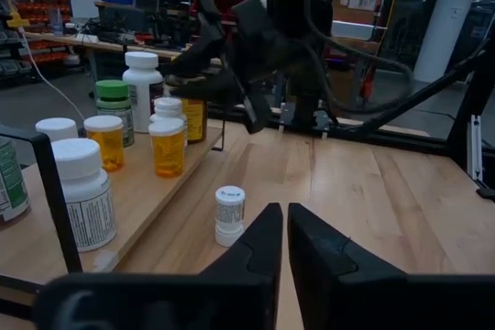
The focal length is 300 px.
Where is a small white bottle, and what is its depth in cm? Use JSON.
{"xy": [77, 151], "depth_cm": 24.3}
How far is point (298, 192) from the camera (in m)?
0.495
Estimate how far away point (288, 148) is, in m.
0.655
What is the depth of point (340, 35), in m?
2.272
